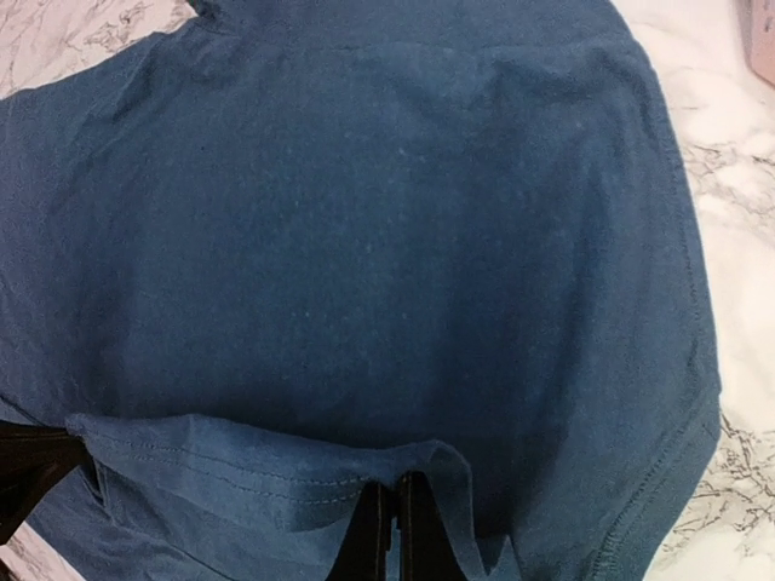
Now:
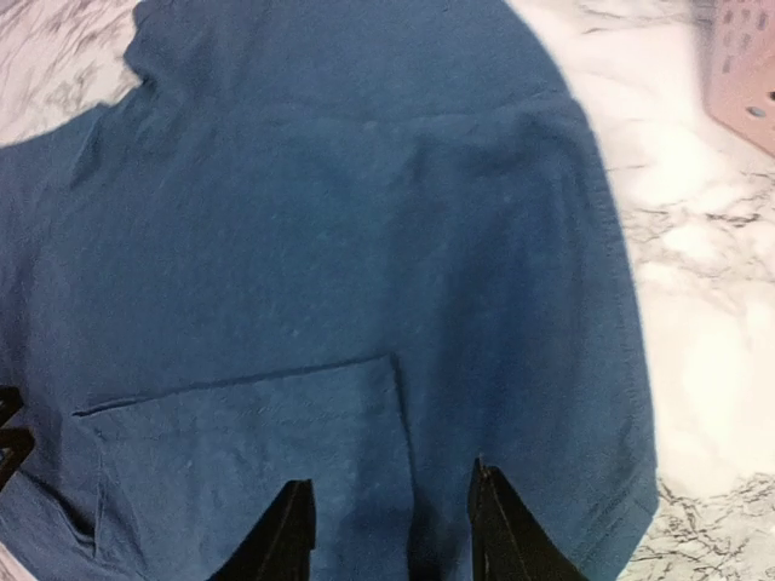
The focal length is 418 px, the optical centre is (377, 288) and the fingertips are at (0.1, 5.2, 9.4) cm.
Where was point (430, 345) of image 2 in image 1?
[508, 259]
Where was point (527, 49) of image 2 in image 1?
out of view
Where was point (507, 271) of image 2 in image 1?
[581, 189]
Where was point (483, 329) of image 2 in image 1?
[560, 245]
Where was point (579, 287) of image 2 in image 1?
[646, 211]
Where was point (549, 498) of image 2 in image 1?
[622, 420]
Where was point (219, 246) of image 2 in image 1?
[287, 163]
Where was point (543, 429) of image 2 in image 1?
[616, 347]
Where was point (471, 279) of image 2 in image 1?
[548, 195]
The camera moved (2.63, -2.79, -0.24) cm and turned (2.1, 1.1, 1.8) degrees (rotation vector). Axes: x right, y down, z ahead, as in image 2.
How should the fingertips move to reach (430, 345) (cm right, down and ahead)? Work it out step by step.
Same point in image 1: (508, 259)
Lens distortion: small
With the camera's turn undone = (508, 259) rotated by (-2.1, -1.1, -1.8) degrees = (498, 271)
Disparity in y = 271 - 345 = -74 px
Pixels from centre = 271 - 288 = -17 px
Depth = (focal length · move down - pixels from centre · move ahead) / disparity = (418 · (-2.79) - (-17) · (-0.24)) / (-74) = (-1166.22 - 4.08) / (-74) = -1170.3 / (-74) = 15.8 cm
Right of the camera = (x - centre x) · depth / focal length = (430 - 377) · 15.8 / 418 = 2.0 cm
Down from the camera = (y - centre y) · depth / focal length = (345 - 288) · 15.8 / 418 = 2.2 cm
Offset = (right, down, depth) - fingertips = (2.0, 2.2, 15.8) - (0.1, 5.2, 9.4) = (1.9, -3.0, 6.4) cm
If I closed now, would that point be between the fingertips? no
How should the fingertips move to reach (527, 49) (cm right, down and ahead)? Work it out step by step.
Same point in image 1: out of view, so can't triangulate
Estimated depth ≈ 15.0 cm
Right of the camera ≈ 6.4 cm
Down from the camera ≈ -10.2 cm
Offset = (right, down, depth) - fingertips = (6.4, -10.2, 15.0) - (0.1, 5.2, 9.4) = (6.3, -15.4, 5.6) cm
If I closed now, would that point be between the fingertips? no
